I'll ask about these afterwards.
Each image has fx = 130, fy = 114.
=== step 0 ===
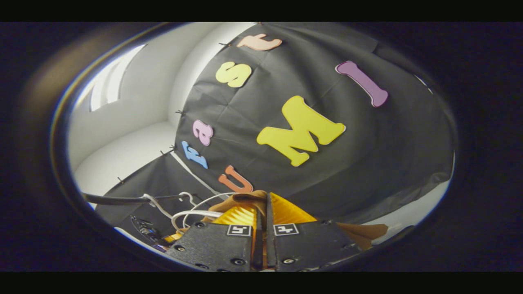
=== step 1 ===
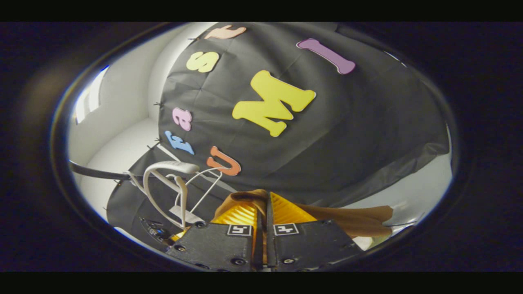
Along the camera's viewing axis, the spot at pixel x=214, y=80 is 55 centimetres out.
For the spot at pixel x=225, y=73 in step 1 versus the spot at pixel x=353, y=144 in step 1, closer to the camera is the spot at pixel x=225, y=73 in step 1.
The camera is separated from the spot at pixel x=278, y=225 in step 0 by 7 centimetres.
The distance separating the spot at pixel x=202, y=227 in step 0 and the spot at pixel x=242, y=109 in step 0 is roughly 65 centimetres.
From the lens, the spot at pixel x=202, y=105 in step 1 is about 67 centimetres away.
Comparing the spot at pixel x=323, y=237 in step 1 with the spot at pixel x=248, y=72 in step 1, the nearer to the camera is the spot at pixel x=323, y=237 in step 1.
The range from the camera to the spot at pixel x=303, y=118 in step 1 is 59 centimetres.
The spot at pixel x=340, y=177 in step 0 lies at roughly 60 centimetres from the camera.
